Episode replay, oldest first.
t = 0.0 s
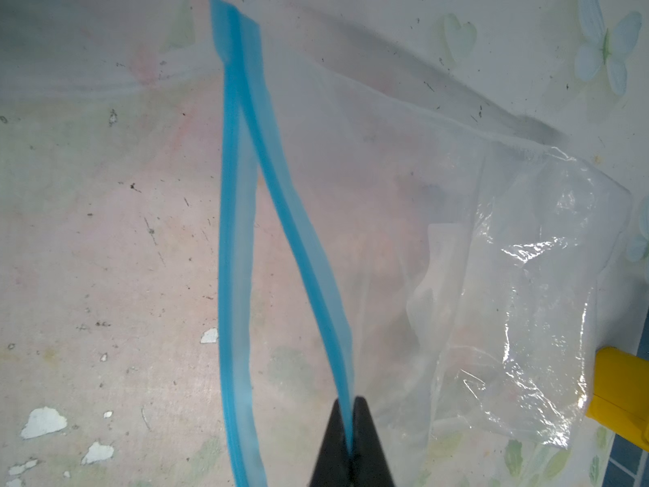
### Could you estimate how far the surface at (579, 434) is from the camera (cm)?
32.1 centimeters

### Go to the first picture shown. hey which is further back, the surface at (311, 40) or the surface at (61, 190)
the surface at (311, 40)

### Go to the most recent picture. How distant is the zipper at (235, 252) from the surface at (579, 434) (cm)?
47.1 centimeters

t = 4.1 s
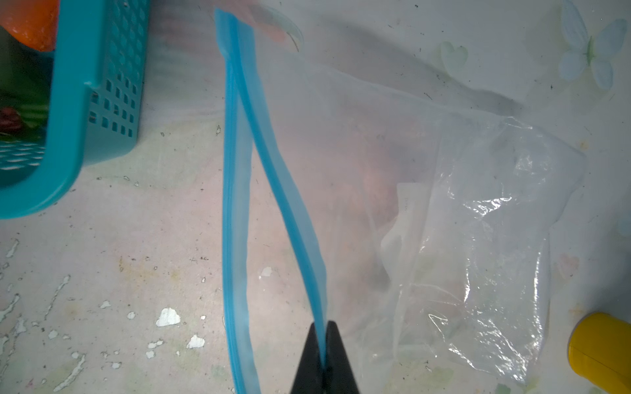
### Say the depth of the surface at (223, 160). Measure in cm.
21.0 centimeters

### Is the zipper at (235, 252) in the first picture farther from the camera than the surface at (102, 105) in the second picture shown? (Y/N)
Y

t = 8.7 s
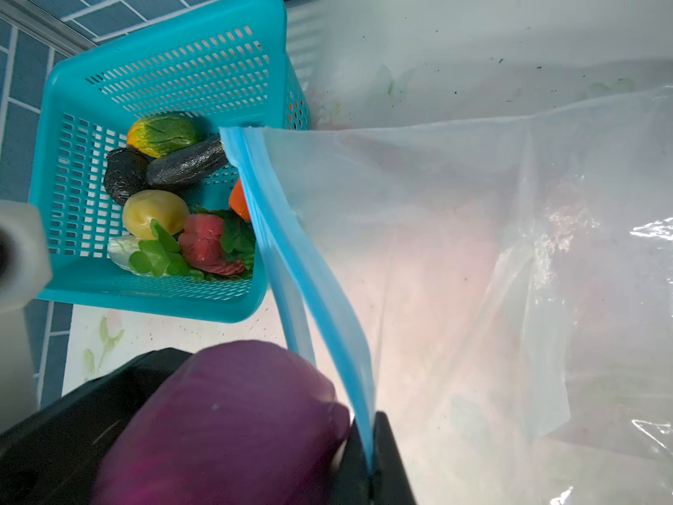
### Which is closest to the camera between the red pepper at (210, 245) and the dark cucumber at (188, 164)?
the red pepper

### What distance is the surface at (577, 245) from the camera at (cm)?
21.8 centimeters

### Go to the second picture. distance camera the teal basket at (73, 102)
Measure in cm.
10.0 centimeters

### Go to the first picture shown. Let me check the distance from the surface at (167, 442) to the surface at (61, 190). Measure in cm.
16.3 centimeters

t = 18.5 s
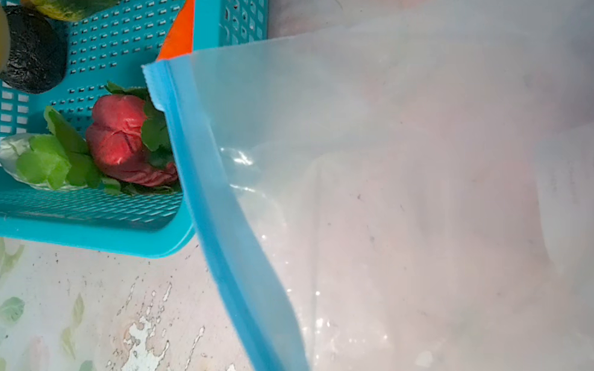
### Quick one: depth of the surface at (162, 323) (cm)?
34.4 centimeters

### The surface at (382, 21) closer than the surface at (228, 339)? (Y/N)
Y

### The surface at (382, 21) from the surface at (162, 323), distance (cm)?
28.0 centimeters

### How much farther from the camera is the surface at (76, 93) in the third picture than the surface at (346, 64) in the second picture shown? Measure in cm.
17.3 centimeters

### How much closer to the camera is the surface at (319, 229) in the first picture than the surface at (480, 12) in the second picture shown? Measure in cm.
3.5 centimeters

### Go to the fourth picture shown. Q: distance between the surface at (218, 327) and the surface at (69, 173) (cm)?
15.0 centimeters

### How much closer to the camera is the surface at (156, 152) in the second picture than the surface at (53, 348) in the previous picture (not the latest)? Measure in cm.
34.0 centimeters

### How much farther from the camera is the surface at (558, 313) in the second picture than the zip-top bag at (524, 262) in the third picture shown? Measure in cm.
6.8 centimeters

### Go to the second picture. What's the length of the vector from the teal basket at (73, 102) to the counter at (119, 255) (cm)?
15.2 centimeters

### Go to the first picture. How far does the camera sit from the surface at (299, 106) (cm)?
19.7 centimeters

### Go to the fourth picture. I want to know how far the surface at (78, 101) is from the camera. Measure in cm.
40.1 centimeters

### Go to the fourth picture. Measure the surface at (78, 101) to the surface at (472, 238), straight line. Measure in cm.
37.1 centimeters

